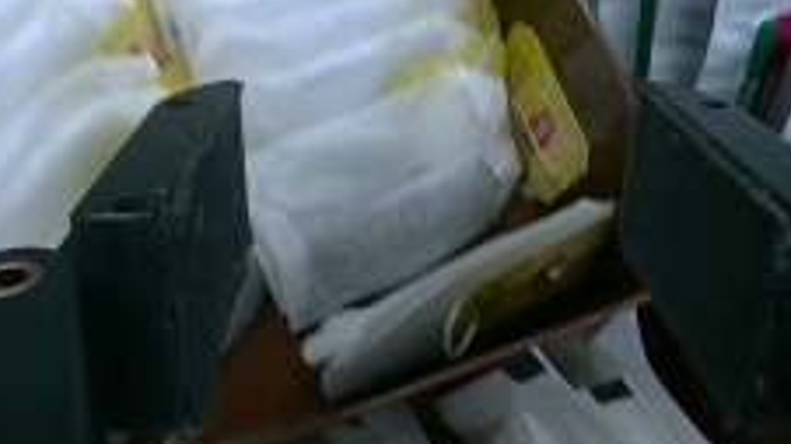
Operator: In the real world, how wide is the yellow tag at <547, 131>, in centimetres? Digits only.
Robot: 1.1
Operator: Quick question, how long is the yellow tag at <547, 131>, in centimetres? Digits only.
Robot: 3.4
